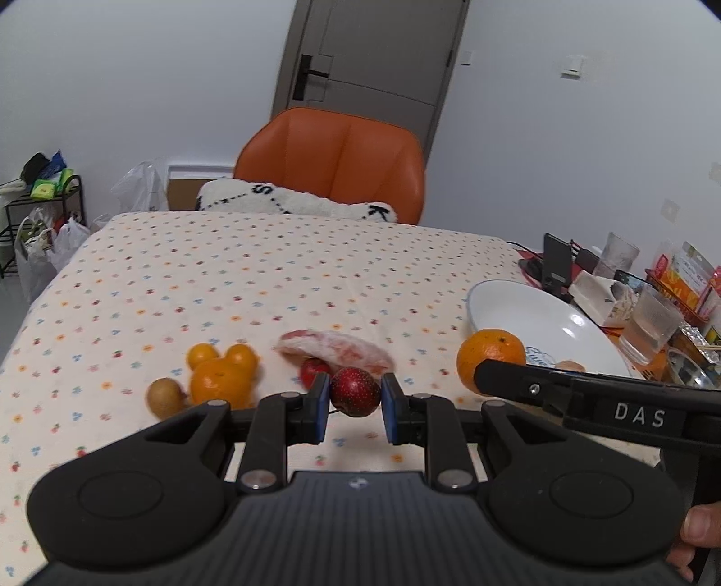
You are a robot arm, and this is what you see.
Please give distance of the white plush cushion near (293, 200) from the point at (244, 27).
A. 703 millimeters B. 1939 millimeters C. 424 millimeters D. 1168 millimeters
D

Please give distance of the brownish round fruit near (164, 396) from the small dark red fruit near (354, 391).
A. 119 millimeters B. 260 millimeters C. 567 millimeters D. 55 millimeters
A

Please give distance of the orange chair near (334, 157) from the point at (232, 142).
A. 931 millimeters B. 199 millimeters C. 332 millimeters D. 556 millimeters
A

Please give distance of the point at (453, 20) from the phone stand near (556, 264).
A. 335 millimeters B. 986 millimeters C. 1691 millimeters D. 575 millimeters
C

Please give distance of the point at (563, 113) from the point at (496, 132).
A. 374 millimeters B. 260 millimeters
A

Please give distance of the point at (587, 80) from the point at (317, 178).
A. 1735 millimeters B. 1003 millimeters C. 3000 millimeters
B

